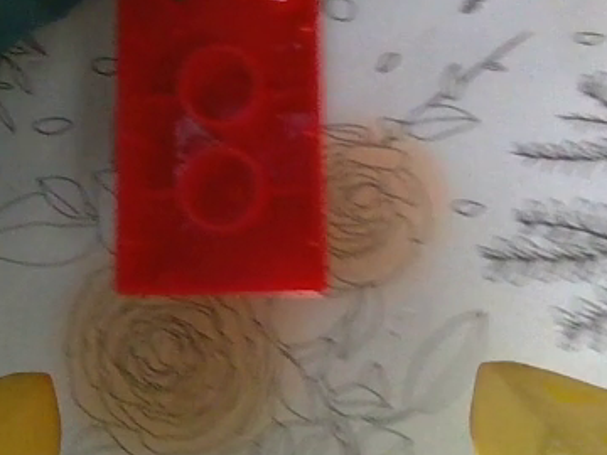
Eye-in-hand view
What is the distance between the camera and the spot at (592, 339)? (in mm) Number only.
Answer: 118
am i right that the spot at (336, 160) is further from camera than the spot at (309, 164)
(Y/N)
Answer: Y
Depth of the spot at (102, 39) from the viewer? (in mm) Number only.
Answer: 121
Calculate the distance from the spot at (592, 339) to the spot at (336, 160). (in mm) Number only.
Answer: 53
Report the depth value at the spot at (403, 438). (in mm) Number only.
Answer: 119
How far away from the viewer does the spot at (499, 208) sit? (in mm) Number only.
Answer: 119
